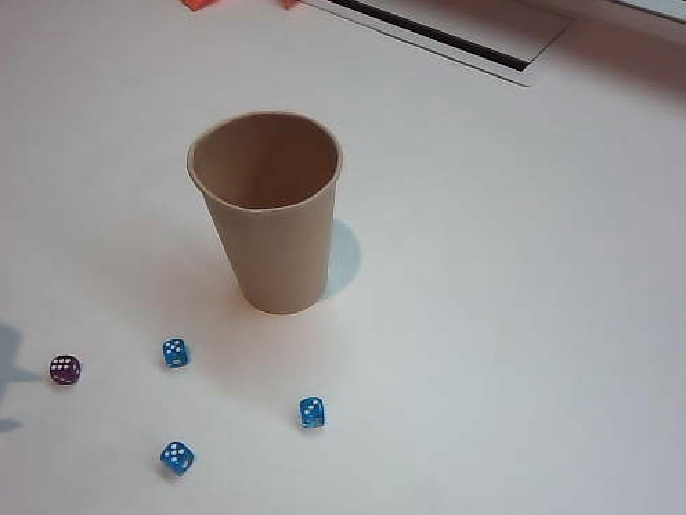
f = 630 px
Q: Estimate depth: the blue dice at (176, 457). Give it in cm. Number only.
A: 30.5
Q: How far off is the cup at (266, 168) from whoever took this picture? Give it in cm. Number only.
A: 35.2
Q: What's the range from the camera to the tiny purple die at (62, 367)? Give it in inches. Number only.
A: 13.3
